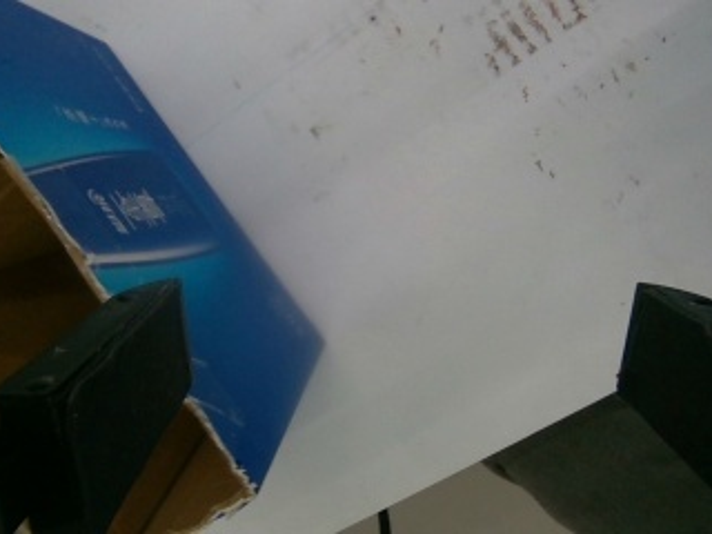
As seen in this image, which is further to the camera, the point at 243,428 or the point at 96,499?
the point at 243,428

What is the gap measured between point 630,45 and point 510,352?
0.205 m

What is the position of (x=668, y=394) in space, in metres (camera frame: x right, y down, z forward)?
(0.054, 0.022, 0.084)

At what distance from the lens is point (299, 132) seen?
1.023ft

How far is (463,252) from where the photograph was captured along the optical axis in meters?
0.320

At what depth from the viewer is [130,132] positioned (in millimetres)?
259

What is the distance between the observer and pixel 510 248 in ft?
1.042

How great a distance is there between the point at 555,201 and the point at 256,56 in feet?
0.691

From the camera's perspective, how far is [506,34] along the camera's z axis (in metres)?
0.291

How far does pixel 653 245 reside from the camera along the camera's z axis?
31.1 cm

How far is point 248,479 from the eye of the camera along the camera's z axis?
0.592 ft

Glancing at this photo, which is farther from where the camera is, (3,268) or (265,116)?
(265,116)

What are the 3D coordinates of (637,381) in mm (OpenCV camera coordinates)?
(54, 22, 92)

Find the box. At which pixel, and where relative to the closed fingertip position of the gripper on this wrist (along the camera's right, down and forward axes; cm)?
(161, 223), offset (-10.3, -2.9, 11.9)

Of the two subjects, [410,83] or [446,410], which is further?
[446,410]

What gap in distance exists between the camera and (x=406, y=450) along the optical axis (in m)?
0.353

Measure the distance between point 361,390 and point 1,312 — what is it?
0.221 metres
